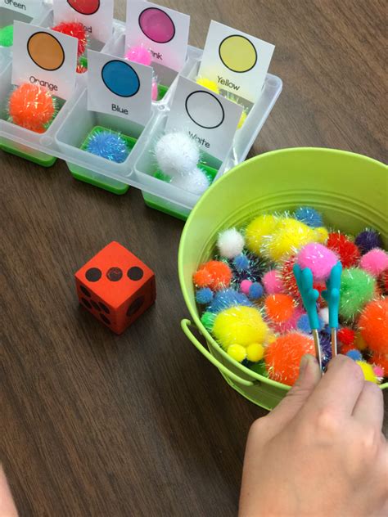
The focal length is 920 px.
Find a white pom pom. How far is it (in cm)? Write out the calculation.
Pixel: (177, 154)
Endpoints: (163, 137), (191, 172)
Apparent size = sqrt((191 - 163)**2 + (172 - 137)**2) = 45 px
Physical size ~ 3.3 cm
Distance from the camera = focal length * physical size / apparent size = 920 * 3.3 / 45 = 67.5 cm
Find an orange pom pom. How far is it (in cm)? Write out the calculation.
Pixel: (287, 357)
Endpoints: (272, 378), (303, 334)
Apparent size = sqrt((303 - 272)**2 + (378 - 334)**2) = 54 px
Physical size ~ 3.5 cm
Distance from the camera = focal length * physical size / apparent size = 920 * 3.5 / 54 = 59.6 cm
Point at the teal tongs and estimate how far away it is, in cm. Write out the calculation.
Pixel: (312, 303)
Endpoints: (310, 269), (322, 368)
Apparent size = sqrt((322 - 310)**2 + (368 - 269)**2) = 100 px
Physical size ~ 6.1 cm
Distance from the camera = focal length * physical size / apparent size = 920 * 6.1 / 100 = 56.1 cm
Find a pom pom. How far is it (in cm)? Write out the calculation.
Pixel: (240, 327)
Endpoints: (213, 328), (266, 325)
Apparent size = sqrt((266 - 213)**2 + (328 - 325)**2) = 53 px
Physical size ~ 3.6 cm
Distance from the camera = focal length * physical size / apparent size = 920 * 3.6 / 53 = 62.5 cm
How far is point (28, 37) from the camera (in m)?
0.696
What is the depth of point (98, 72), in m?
0.682
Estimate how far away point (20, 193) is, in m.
0.706
